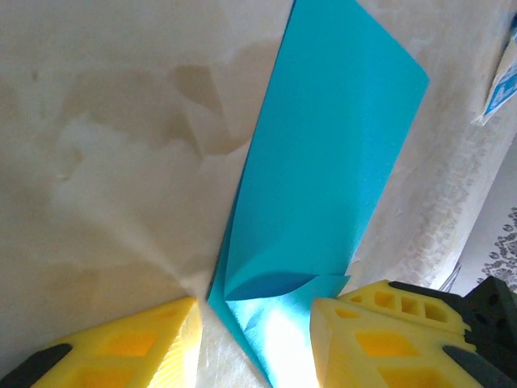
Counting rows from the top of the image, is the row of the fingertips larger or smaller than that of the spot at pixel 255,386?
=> smaller
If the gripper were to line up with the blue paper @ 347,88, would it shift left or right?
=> right
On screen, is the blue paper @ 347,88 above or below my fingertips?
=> above
